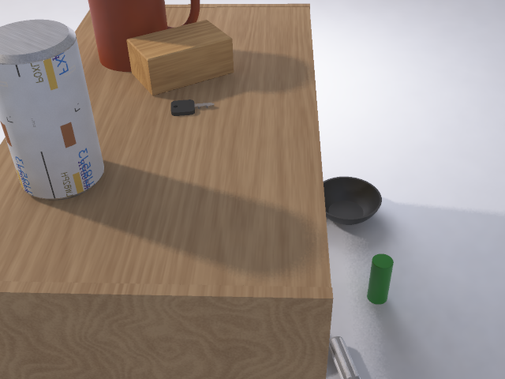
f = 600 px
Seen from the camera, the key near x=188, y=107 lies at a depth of 56.6 centimetres.
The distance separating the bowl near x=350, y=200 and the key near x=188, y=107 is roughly 43.8 centimetres.
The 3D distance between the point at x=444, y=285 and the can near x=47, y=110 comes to 58.2 centimetres.
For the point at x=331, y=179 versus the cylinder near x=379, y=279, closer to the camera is the cylinder near x=379, y=279.
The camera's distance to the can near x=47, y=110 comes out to 41.6 centimetres.
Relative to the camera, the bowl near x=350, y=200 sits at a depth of 93.7 centimetres.
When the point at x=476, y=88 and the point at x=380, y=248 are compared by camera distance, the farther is the point at x=476, y=88.
